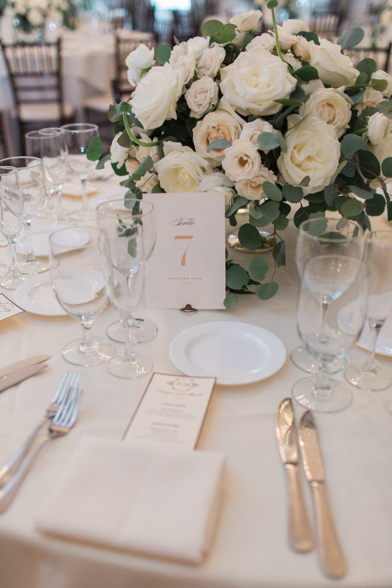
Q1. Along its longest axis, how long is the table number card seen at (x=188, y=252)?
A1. ~17.0 centimetres

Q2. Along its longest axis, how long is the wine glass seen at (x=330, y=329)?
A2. ~19.1 centimetres

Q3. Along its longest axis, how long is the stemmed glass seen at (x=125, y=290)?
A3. ~20.6 centimetres

